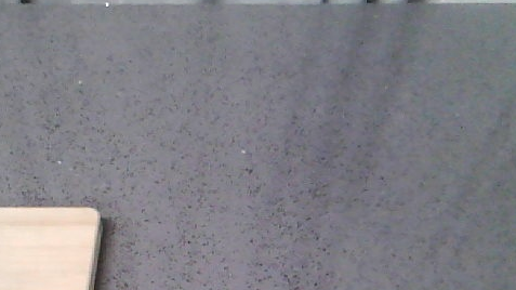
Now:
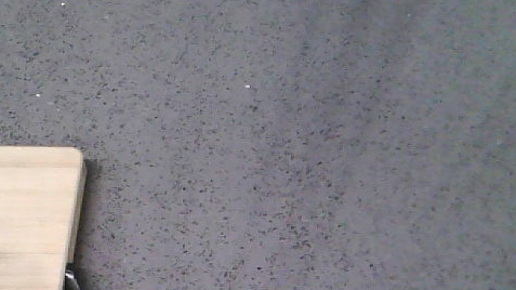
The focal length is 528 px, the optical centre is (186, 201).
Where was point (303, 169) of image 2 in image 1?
[294, 224]
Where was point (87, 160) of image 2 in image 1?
[103, 218]
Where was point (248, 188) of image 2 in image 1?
[245, 241]
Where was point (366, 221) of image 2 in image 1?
[350, 269]
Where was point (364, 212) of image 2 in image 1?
[348, 261]
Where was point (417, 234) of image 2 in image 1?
[396, 280]
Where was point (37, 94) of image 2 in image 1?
[58, 161]
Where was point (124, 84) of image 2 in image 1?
[135, 151]
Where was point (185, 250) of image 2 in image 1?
out of view
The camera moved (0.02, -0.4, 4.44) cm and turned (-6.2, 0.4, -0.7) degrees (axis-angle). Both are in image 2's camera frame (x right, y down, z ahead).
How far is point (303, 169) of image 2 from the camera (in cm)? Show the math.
Match in image 1: (294, 224)
Lens distortion: small
With the camera's turn undone = (294, 224) rotated by (6.2, -0.4, 0.7) degrees = (290, 168)
Parallax in x = 290 - 303 = -13 px
Pixels from centre = 290 - 186 = 104 px
Depth = (focal length * move right - pixels from centre * move ahead) / parallax = (528 * 0.02 - 104 * 4.44) / (-13) = (10.56 - 461.76) / (-13) = -451.2 / (-13) = 34.7 cm
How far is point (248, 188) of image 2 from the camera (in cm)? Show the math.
Match in image 1: (245, 241)
Lens distortion: small
With the camera's turn undone = (245, 241) rotated by (6.2, -0.4, 0.7) degrees = (241, 184)
Parallax in x = 241 - 248 = -7 px, too small to triangulate
Depth ~ 33.9 cm
